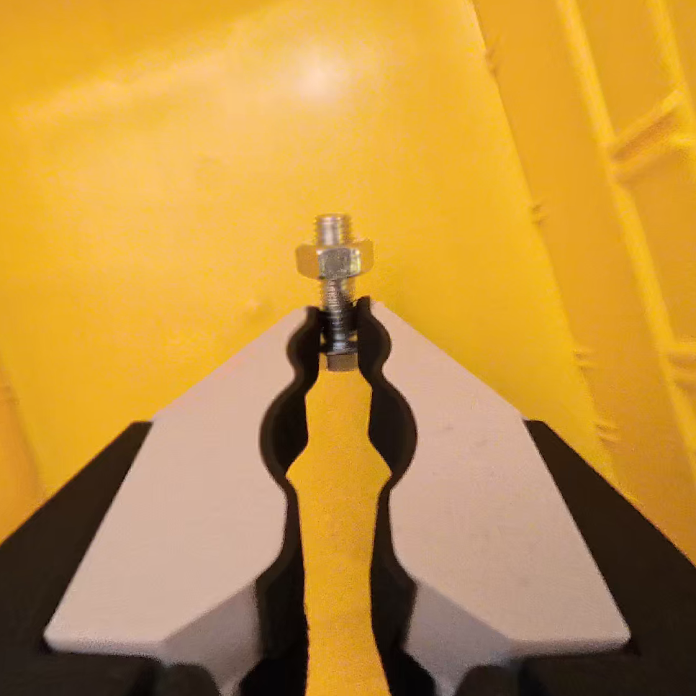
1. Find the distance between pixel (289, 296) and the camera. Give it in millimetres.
188 mm.
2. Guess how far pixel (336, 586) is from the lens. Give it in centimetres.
19.3 cm.
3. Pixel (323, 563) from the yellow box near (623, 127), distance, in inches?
6.0 in.
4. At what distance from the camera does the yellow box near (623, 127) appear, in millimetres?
123 mm.
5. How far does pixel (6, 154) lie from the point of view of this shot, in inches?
7.6 in.
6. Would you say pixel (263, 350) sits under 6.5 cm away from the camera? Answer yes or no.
No.
